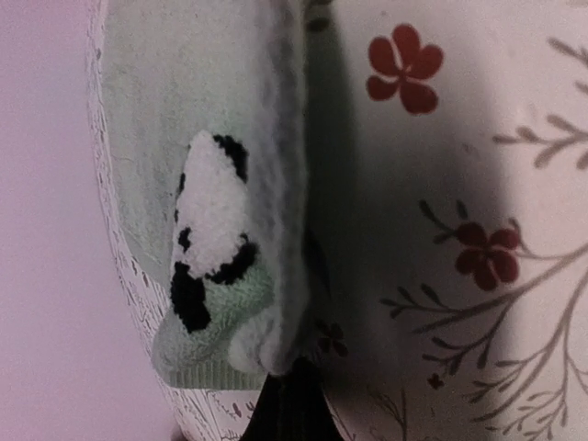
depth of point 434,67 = 4.6 centimetres
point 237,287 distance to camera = 7.9 centimetres
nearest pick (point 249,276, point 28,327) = point 249,276
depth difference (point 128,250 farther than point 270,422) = 22.1 centimetres
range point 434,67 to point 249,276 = 6.3 centimetres
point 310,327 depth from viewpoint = 8.7 centimetres
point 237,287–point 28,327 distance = 41.6 centimetres
